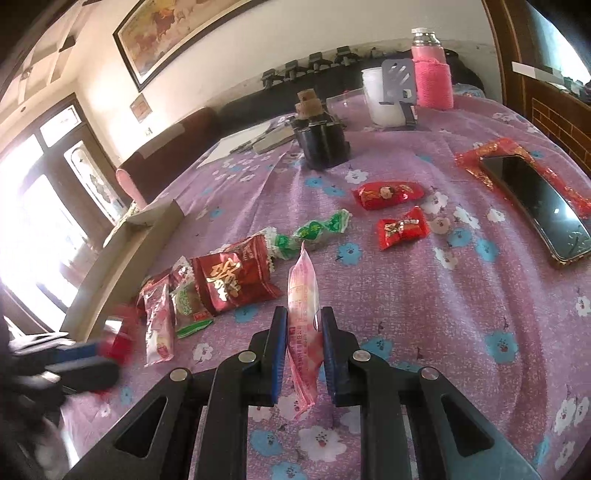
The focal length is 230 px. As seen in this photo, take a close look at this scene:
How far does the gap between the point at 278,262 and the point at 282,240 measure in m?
0.019

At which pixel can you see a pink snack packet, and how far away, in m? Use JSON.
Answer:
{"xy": [302, 318], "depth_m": 0.105}

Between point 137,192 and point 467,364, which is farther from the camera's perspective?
point 137,192

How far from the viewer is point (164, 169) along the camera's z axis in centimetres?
125.7

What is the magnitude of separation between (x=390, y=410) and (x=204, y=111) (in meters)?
2.096

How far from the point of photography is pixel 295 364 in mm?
94

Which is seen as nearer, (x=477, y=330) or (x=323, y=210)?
(x=477, y=330)

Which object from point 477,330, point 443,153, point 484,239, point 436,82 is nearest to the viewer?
point 477,330

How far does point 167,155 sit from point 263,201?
145.1 centimetres

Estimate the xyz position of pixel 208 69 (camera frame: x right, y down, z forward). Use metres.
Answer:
(-0.775, -1.536, 1.306)

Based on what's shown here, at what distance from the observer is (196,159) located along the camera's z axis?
1471 mm

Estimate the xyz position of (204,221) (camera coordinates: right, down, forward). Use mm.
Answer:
(-140, -47, 303)

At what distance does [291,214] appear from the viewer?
0.233 m

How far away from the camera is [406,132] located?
0.845 ft

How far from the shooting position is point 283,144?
0.425 m

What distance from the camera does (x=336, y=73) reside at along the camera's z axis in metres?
1.059

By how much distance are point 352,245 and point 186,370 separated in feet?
0.483

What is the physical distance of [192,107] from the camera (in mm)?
1612
